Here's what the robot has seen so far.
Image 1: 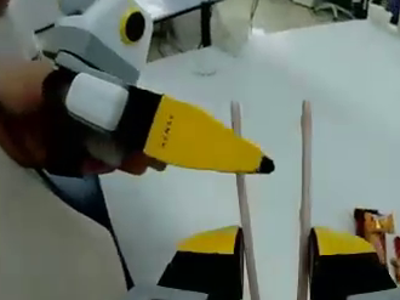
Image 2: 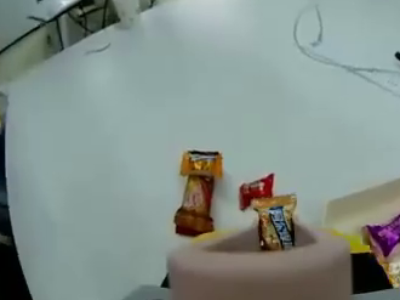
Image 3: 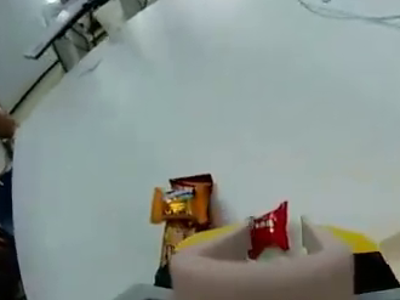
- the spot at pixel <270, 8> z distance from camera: 0.338 metres
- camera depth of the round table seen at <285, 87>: 0.232 metres
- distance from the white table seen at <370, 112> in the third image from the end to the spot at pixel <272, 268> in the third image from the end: 0.358 metres
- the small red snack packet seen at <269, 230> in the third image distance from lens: 0.146 metres
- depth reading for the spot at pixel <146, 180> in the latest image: 0.247 metres
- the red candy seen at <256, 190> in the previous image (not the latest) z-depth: 0.241 metres
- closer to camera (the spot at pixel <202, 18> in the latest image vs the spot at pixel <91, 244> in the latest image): the spot at pixel <91, 244> in the latest image
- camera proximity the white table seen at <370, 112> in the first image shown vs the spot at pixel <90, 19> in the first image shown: the spot at pixel <90, 19> in the first image shown
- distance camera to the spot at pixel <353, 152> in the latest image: 0.165 metres
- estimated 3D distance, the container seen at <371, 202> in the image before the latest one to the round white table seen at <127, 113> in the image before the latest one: 0.340 metres
